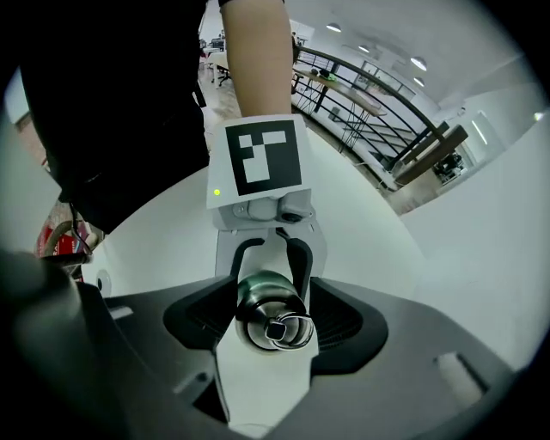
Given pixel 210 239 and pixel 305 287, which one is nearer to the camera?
pixel 305 287

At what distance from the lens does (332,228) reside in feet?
0.84

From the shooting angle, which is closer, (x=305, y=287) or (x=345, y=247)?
(x=305, y=287)

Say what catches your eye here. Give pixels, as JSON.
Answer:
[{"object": "lid", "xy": [278, 326]}]

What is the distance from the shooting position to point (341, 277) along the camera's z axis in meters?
0.22

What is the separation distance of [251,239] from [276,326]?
83 millimetres

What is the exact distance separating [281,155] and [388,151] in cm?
233.4

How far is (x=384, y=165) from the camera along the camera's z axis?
1.44 metres

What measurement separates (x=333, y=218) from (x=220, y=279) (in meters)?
0.26

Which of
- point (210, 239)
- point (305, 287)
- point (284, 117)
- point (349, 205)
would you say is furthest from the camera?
point (349, 205)

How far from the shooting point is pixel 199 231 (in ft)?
0.71

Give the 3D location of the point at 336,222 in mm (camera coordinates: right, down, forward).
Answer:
(131, 14, 262)

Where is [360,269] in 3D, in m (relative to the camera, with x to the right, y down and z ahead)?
(0.181, 0.114, 0.234)

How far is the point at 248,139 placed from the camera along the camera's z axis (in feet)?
0.31

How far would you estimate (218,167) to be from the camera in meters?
0.10

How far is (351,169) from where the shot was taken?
1.054 ft

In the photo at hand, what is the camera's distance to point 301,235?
0.13 meters
